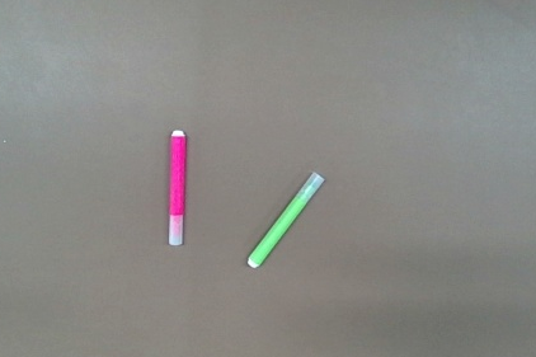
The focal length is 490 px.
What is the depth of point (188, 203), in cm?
58.4
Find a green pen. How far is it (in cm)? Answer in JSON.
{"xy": [302, 197], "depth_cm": 57.2}
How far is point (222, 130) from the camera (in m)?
0.570
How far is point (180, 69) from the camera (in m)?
0.560
